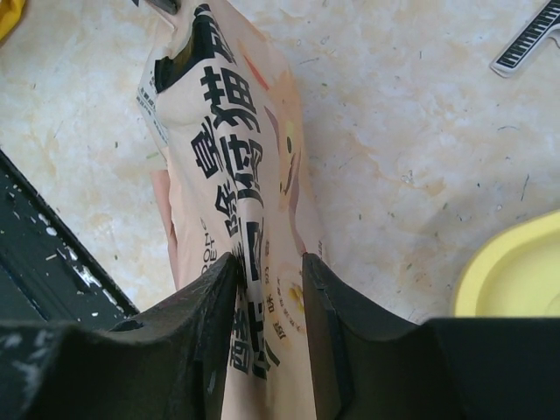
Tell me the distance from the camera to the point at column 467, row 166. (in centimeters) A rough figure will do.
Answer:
Depth: 31 cm.
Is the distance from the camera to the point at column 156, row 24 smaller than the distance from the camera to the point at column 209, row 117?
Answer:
No
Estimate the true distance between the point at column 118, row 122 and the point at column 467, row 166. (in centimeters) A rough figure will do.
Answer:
34 cm or so.
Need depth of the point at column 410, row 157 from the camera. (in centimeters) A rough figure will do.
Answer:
It's 31 cm away.
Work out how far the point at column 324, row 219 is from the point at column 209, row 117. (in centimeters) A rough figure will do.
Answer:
Around 19 cm.
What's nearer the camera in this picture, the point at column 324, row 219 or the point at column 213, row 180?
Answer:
The point at column 213, row 180, it seems.
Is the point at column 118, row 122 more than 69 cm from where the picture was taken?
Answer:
No
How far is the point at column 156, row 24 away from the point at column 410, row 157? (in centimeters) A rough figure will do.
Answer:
About 29 cm, straight-line.
